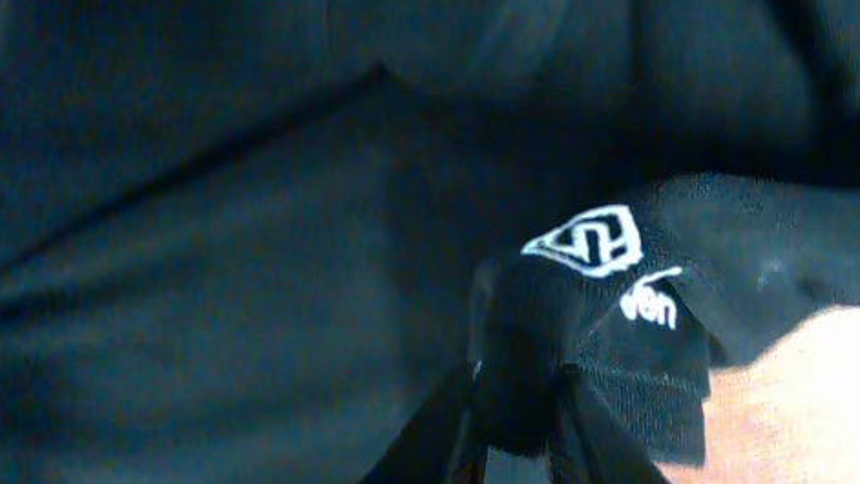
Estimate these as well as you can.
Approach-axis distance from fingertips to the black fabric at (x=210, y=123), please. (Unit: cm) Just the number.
12.6
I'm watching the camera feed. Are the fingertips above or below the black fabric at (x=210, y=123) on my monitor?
below
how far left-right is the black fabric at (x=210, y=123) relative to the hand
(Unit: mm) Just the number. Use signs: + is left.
109
